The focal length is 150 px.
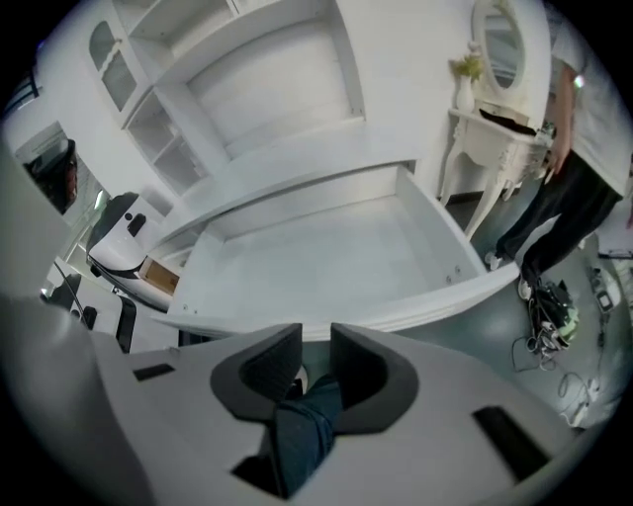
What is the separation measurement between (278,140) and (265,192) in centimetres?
42.3

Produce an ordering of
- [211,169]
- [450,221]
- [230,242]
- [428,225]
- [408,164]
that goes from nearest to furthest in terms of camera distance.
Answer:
1. [450,221]
2. [428,225]
3. [408,164]
4. [230,242]
5. [211,169]

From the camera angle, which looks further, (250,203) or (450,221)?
(250,203)

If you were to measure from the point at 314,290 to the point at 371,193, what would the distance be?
271 mm

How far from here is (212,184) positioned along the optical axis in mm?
500

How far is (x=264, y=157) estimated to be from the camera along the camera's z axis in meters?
0.46

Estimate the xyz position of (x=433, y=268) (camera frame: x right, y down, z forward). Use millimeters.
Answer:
(211, 30, 226)

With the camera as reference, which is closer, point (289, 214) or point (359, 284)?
point (359, 284)

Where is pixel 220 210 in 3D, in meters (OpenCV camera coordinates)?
(-0.227, -0.099, 0.312)

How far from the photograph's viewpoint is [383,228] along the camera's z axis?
1.005ft

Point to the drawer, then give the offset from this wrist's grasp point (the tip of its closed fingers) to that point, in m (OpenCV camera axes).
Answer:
(325, 257), offset (0.028, -0.041, 0.201)

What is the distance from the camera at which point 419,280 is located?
225mm

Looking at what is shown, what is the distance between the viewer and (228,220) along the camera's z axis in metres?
0.39

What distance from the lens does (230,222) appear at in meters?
0.40

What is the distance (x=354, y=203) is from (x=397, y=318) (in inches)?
11.95

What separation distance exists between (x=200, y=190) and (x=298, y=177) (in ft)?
1.82

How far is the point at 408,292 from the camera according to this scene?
8.71 inches

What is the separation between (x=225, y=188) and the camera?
1.290 ft
